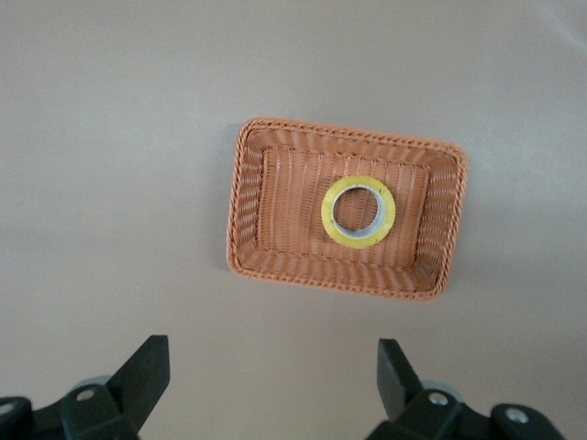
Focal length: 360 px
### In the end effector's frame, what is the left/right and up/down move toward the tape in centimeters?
12.4 centimeters to the right, 0.9 centimeters up

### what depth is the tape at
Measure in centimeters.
55.3 centimeters

